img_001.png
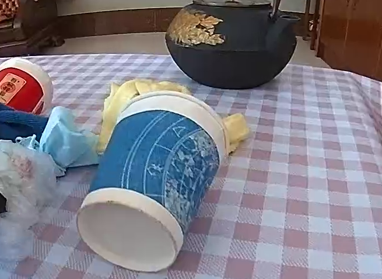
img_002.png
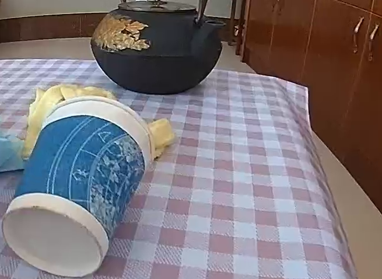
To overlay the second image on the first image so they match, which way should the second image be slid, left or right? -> right
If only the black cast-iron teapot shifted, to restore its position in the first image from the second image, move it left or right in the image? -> right
